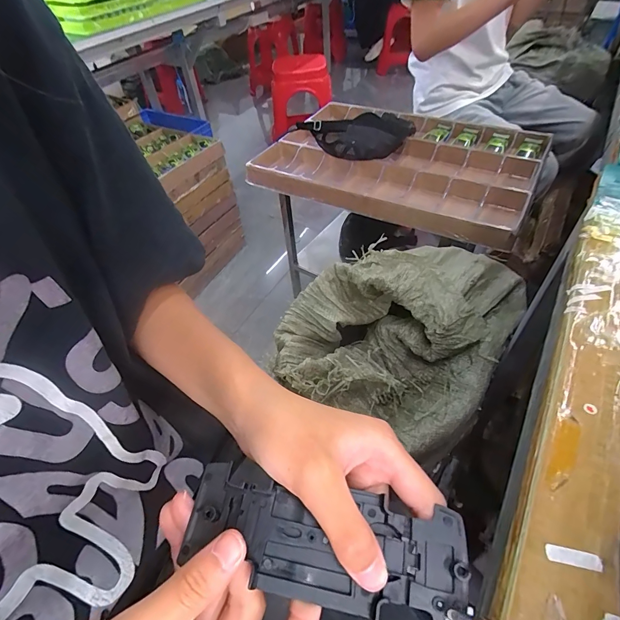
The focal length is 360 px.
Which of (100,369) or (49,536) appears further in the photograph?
(49,536)

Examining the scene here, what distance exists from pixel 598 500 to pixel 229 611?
17.4 cm

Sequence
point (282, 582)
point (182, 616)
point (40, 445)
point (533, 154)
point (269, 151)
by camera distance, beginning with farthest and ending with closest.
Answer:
point (269, 151) → point (533, 154) → point (40, 445) → point (282, 582) → point (182, 616)

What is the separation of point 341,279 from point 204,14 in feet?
5.28

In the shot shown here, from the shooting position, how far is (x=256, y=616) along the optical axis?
0.16 m

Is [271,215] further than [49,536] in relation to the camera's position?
Yes

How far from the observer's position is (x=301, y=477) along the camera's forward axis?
0.16 meters

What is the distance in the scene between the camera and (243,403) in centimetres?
19.7

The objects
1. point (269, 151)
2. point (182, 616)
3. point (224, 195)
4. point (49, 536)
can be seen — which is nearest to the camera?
point (182, 616)

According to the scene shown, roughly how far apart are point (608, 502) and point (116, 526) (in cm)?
30.9

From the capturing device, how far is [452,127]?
1.01m

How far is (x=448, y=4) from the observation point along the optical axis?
89.3 centimetres

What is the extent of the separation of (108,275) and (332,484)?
0.19 m

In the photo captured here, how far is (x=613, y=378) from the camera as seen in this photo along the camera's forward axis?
0.673 ft

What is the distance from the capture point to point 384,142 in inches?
34.29

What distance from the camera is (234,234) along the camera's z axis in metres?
1.47

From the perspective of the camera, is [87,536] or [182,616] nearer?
[182,616]

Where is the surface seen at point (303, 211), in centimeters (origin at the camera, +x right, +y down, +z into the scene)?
(-3.0, -44.7, 165.0)

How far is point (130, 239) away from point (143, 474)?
7.04 inches

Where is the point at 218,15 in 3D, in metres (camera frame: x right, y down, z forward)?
(-0.374, -1.199, 1.482)

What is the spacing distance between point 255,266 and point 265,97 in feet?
5.45

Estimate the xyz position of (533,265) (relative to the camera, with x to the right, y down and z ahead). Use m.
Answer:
(0.615, -0.122, 1.006)

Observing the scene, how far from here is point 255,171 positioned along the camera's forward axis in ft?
2.99
